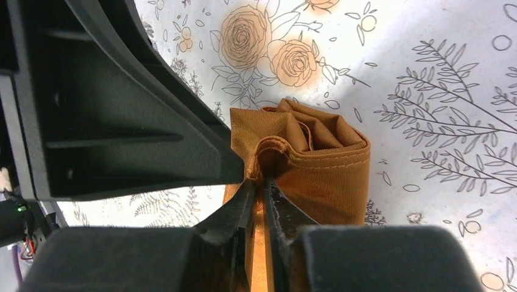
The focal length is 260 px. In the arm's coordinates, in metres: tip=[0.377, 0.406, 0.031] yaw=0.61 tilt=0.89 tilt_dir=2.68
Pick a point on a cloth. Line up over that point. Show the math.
Cloth: at (297, 144)
Going straight down, the gripper lands at: (279, 172)
Offset right in the picture: about 0.025 m
Offset up in the picture: about 0.022 m
Picture right, in the arm's axes = (cos(yaw), sin(yaw)) = (cos(0.61), sin(0.61)) = (0.820, 0.573)
Picture up, in the arm's axes = (-sin(yaw), cos(yaw)) = (-0.573, 0.820)
Move = offset right * picture right + offset up * picture up = 0.025 * (0.820, 0.573) + 0.022 * (-0.573, 0.820) = (0.008, 0.032) m
Goal = tip + move = (0.377, 0.406) + (0.008, 0.032) = (0.385, 0.438) m
Distance to move = sqrt(0.008^2 + 0.032^2) = 0.033 m
Lined up before moving (within 0.02 m)? 0.033 >= 0.02, so no
